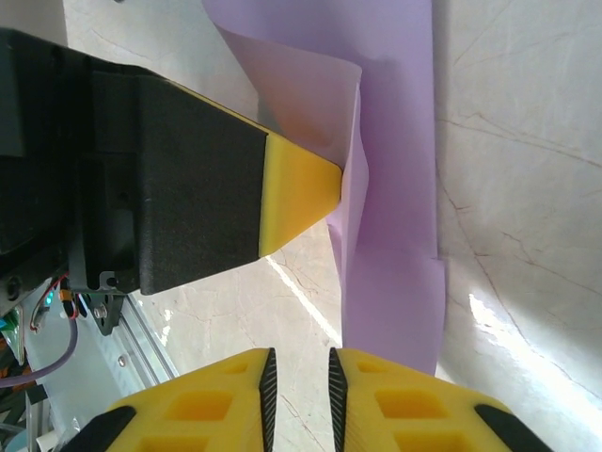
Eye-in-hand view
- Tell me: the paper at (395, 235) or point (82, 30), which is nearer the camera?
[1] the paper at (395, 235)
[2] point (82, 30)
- 1
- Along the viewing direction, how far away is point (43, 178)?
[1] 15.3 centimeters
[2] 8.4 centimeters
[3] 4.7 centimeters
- 2
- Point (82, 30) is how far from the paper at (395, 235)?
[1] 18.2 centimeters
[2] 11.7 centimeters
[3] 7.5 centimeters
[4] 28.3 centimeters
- 4
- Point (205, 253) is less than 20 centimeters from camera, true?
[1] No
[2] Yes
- 2
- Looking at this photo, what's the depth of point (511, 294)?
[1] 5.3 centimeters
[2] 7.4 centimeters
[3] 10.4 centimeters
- 3
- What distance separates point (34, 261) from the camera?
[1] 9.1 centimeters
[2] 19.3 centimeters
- 1
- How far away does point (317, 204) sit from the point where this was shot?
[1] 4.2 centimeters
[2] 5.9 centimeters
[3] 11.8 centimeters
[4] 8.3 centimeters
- 3
